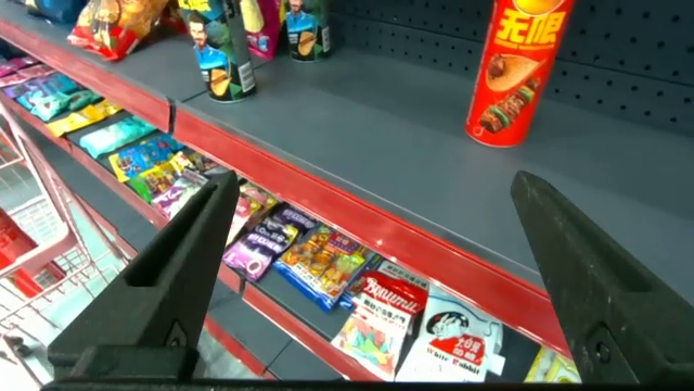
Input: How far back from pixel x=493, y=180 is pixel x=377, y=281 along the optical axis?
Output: about 35.5 centimetres
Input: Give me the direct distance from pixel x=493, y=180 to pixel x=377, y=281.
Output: about 40.7 centimetres
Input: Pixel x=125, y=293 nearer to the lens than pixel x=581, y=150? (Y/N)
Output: Y
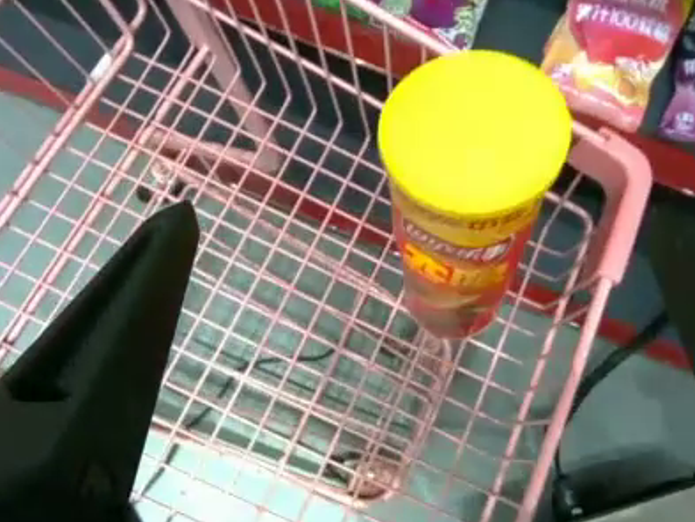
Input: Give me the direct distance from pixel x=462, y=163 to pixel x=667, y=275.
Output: about 9.7 centimetres
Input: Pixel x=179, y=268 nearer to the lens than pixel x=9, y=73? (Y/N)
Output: Y
